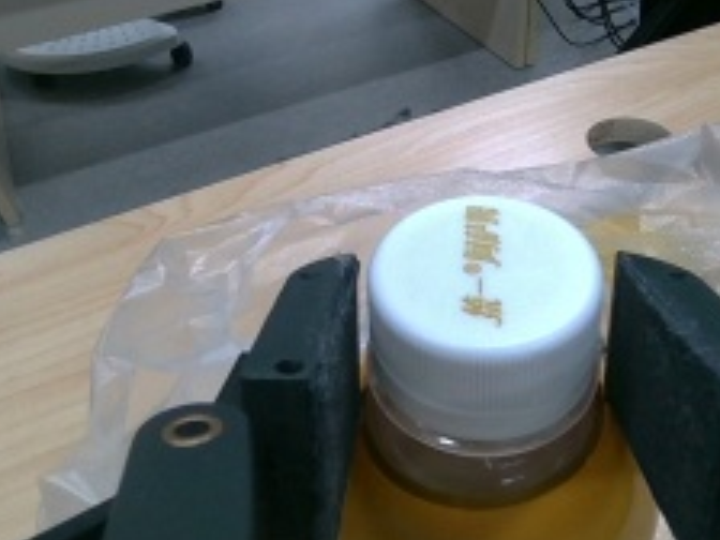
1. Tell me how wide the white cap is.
The real-world width of the white cap is close to 2.3 centimeters.
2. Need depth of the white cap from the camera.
Looking through the camera, the white cap is about 7.4 centimeters away.
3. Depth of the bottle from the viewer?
The bottle sits 8.2 centimeters from the camera.
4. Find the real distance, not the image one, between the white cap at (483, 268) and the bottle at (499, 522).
The distance of the white cap at (483, 268) from the bottle at (499, 522) is about 3.1 centimeters.
